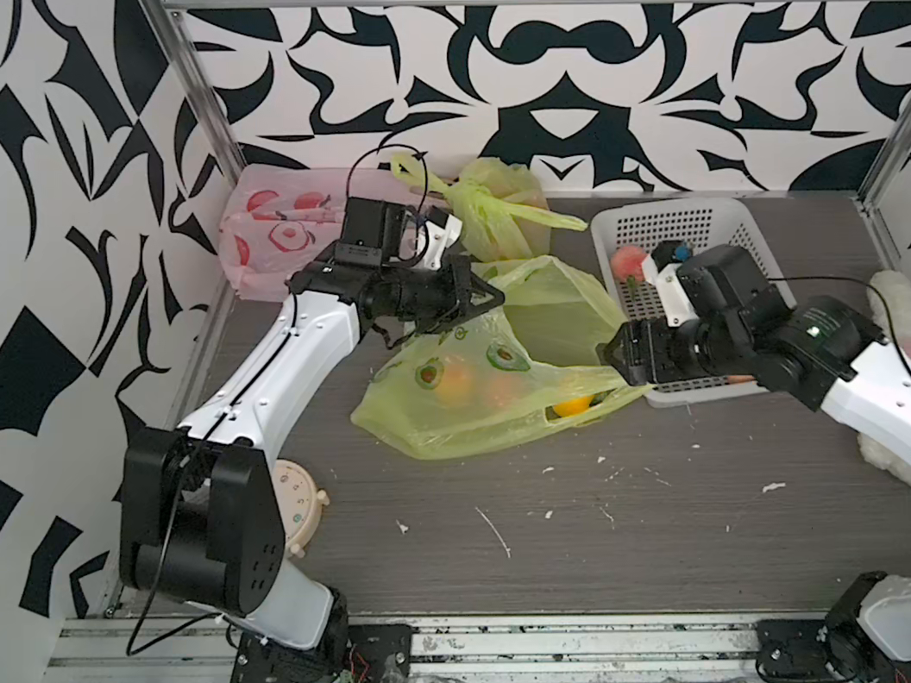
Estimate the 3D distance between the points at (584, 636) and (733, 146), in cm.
83.9
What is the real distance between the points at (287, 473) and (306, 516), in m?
0.07
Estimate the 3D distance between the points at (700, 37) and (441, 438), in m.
0.72
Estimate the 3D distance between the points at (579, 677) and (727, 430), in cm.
37.8
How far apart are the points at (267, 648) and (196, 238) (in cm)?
68.3
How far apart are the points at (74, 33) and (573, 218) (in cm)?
68.6
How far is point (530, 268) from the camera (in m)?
0.84
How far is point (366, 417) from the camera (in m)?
0.90
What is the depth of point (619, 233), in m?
1.08
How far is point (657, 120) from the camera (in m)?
1.15
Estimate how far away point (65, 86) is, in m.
0.79
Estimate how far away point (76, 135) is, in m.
0.81
